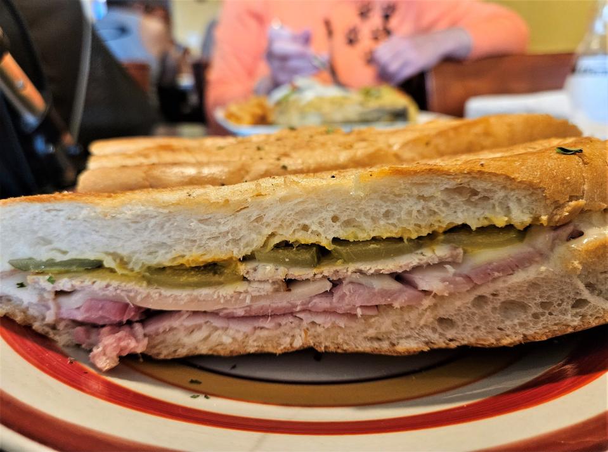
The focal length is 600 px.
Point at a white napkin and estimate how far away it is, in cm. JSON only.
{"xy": [520, 103], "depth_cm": 75.4}
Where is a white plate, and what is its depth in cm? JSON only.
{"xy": [346, 126], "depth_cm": 67.4}
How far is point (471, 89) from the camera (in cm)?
92.4
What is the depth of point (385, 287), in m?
0.389
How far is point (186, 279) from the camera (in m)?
0.392
